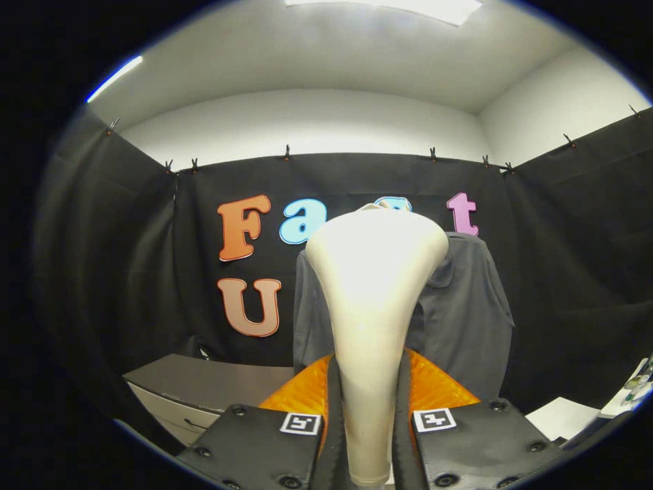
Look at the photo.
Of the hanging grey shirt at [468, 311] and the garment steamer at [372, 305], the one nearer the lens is the garment steamer.
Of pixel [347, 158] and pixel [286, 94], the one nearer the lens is pixel [347, 158].
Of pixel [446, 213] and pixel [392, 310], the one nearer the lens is pixel [392, 310].
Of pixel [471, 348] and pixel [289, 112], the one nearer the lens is pixel [471, 348].
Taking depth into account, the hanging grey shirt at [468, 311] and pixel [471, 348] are nine centimetres apart.
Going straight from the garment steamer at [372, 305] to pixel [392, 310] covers one centimetre.
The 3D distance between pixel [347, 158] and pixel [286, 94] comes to one hundred thirty-five centimetres.
